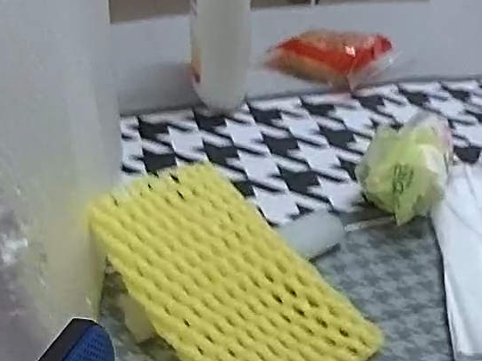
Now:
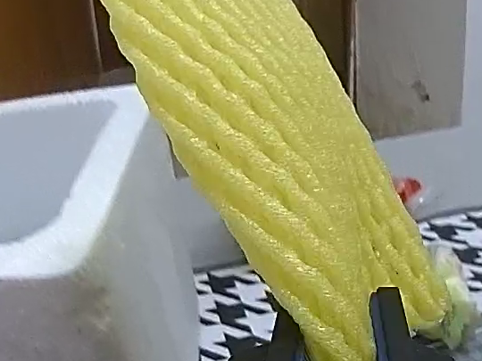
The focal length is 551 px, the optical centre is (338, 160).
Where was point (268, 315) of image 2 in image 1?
[200, 164]
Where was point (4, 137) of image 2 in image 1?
out of view
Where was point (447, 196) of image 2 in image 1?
[420, 63]
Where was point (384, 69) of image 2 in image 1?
out of view
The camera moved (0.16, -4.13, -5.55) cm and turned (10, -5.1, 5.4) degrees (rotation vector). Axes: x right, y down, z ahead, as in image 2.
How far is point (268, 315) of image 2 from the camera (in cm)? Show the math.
Match in image 1: (200, 164)
Lens distortion: too large to triangulate
Estimated depth ~ 35.3 cm
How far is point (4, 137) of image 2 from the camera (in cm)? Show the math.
Match in image 1: out of view, so can't triangulate
Estimated depth ~ 27.2 cm
